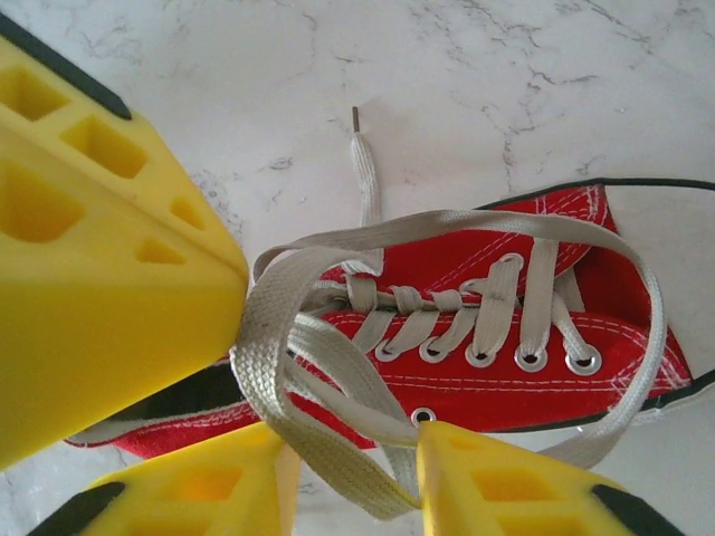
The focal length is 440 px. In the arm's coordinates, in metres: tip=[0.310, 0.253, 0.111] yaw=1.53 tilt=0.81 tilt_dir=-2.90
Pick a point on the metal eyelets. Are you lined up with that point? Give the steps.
Metal eyelets: pixel (530, 360)
Going straight down, the gripper lands at: (360, 441)
Error right in the picture ≈ 0.040 m
Error up in the picture ≈ 0.024 m
Picture right, in the arm's axes = (cos(yaw), sin(yaw)) = (cos(1.53), sin(1.53)) = (0.041, 0.999)
Picture up, in the arm's axes = (-sin(yaw), cos(yaw)) = (-0.999, 0.041)
Move = error right · picture right + error up · picture up = 0.040 · (0.041, 0.999) + 0.024 · (-0.999, 0.041) = (-0.022, 0.041) m
Goal = tip + move = (0.310, 0.253) + (-0.022, 0.041) = (0.288, 0.294) m
Length of the move = √((-0.022)² + 0.041²) = 0.047 m
Lined up (within 0.02 m)? 0.047 ≥ 0.02, so no
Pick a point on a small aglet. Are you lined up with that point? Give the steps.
Small aglet: pixel (355, 116)
Going straight down, the gripper lands at: (360, 441)
Error right in the picture ≈ -0.030 m
Error up in the picture ≈ 0.161 m
Picture right, in the arm's axes = (cos(yaw), sin(yaw)) = (cos(1.53), sin(1.53)) = (0.041, 0.999)
Picture up, in the arm's axes = (-sin(yaw), cos(yaw)) = (-0.999, 0.041)
Move = error right · picture right + error up · picture up = -0.030 · (0.041, 0.999) + 0.161 · (-0.999, 0.041) = (-0.162, -0.023) m
Goal = tip + move = (0.310, 0.253) + (-0.162, -0.023) = (0.148, 0.230) m
Length of the move = √((-0.162)² + (-0.023)²) = 0.164 m
Lined up (within 0.02 m)? 0.164 ≥ 0.02, so no
